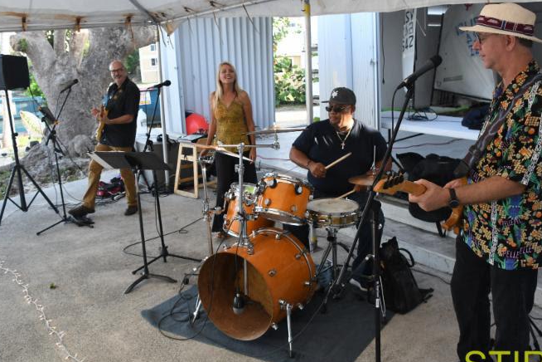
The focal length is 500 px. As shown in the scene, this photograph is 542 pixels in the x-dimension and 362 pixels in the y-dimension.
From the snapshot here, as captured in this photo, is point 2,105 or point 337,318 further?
point 2,105

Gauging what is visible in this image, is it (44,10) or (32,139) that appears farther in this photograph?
(32,139)

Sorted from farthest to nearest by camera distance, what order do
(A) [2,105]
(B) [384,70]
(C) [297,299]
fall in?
(A) [2,105] > (B) [384,70] > (C) [297,299]

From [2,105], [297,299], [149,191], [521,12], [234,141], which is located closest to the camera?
[521,12]

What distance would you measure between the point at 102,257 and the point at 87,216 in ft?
4.84

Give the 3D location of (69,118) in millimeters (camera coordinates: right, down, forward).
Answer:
(-4008, -1245, 9996)

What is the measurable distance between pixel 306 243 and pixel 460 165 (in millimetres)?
1983

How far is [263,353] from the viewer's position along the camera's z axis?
310 cm

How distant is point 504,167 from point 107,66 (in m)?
9.37

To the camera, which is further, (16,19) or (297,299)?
(16,19)

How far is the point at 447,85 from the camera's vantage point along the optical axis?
599 cm

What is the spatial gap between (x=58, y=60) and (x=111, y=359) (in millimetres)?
8277

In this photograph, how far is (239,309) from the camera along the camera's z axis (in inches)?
133

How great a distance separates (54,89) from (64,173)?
6.31 feet

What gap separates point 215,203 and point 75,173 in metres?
4.15

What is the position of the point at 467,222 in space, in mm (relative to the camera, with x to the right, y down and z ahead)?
(898, 187, 2274)

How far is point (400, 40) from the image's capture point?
234 inches

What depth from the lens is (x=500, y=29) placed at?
1.98 metres

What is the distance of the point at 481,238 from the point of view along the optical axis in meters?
2.18

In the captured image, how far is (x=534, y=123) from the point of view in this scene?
1.90 meters

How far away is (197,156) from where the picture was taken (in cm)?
659

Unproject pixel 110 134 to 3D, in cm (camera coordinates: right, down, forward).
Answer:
(-183, -54, 574)

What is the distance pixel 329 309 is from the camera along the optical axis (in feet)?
11.7
